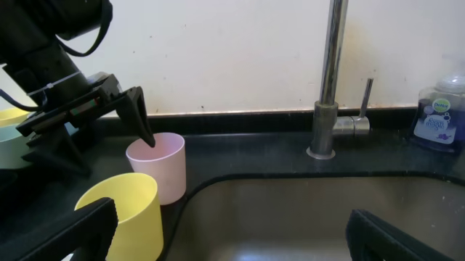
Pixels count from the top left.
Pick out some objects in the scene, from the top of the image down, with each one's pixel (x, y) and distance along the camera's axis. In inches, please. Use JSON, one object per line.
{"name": "soap bottle", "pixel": [439, 122], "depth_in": 15.9}
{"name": "metal faucet", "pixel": [326, 124], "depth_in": 15.3}
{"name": "pink cup", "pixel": [165, 162], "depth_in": 11.4}
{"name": "metal sink", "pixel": [290, 219], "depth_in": 12.8}
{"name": "yellow cup", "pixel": [138, 236], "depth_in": 8.6}

